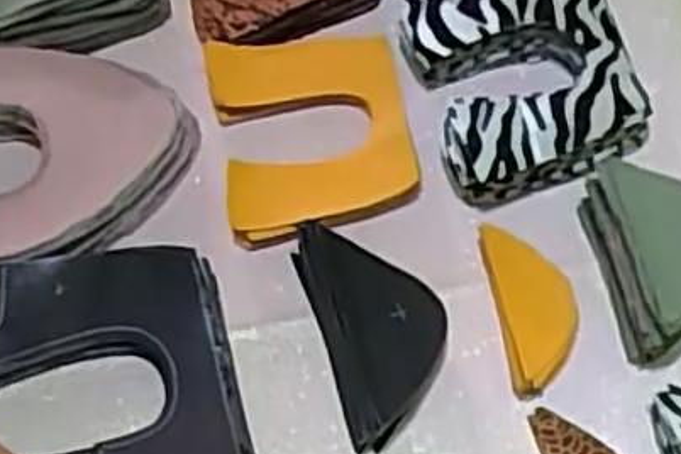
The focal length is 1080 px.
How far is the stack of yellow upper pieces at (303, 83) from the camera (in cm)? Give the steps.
Edges: (224, 43), (254, 246)
Actual span ≈ 13.6 cm
Span in the image = sqrt((254 - 224)^2 + (246 - 43)^2) = 205 px
Depth = focal length * actual span / span in the image = 1080 * 13.6 / 205 = 71.6 cm
